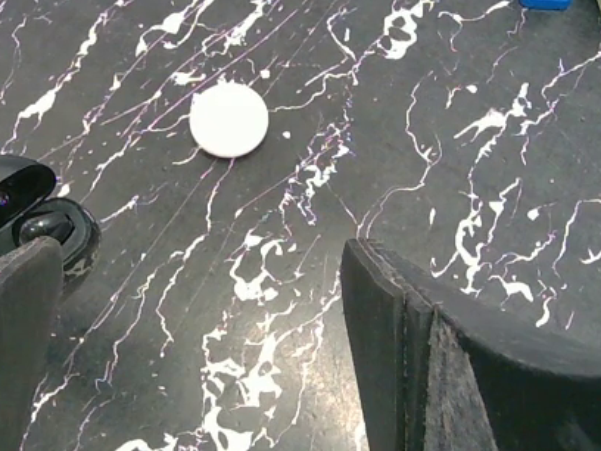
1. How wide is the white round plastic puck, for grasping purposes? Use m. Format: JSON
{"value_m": 0.049}
